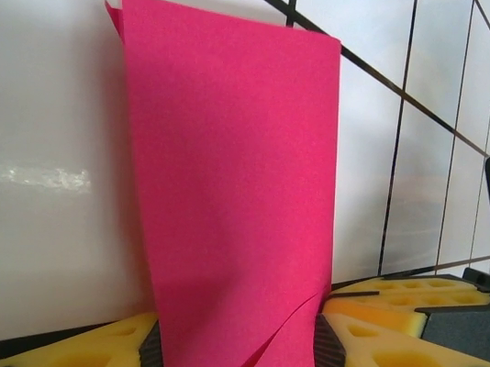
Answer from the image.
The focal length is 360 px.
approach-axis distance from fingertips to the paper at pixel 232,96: 3.3 centimeters.
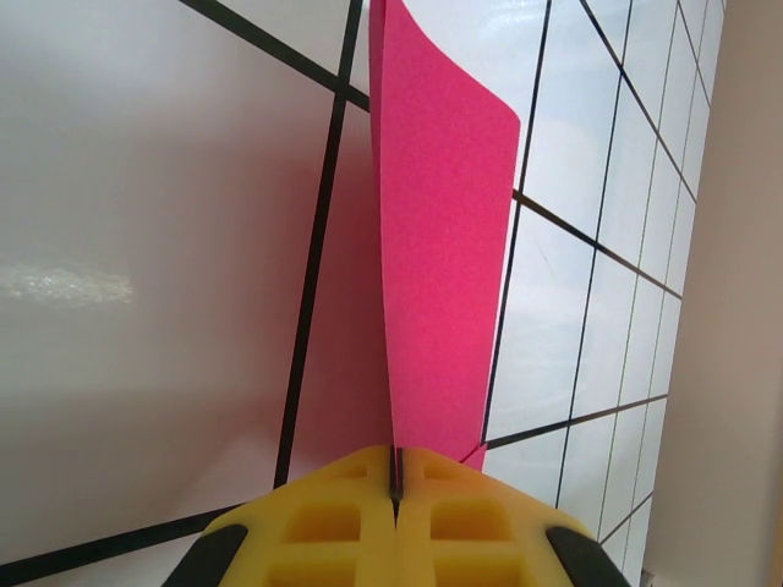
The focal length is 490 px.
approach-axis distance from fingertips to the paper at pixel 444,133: 6.8 centimeters.
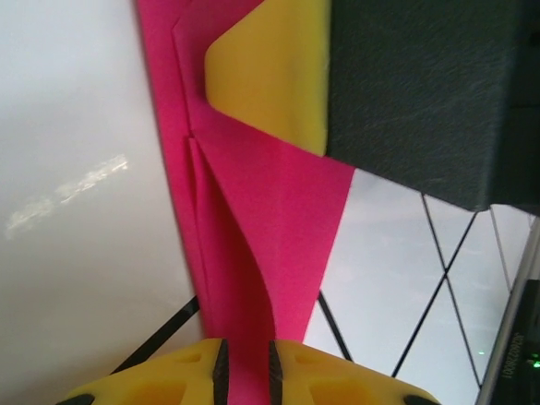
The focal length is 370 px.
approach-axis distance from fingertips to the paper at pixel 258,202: 3.3 centimeters.
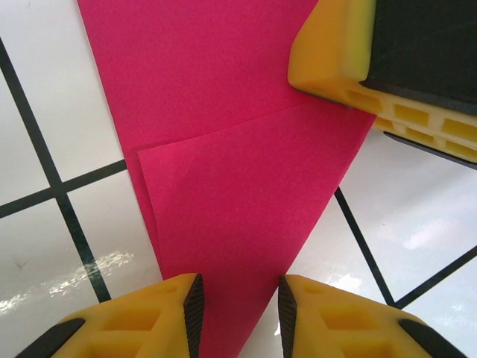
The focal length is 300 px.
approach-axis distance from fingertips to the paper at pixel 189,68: 5.4 centimeters.
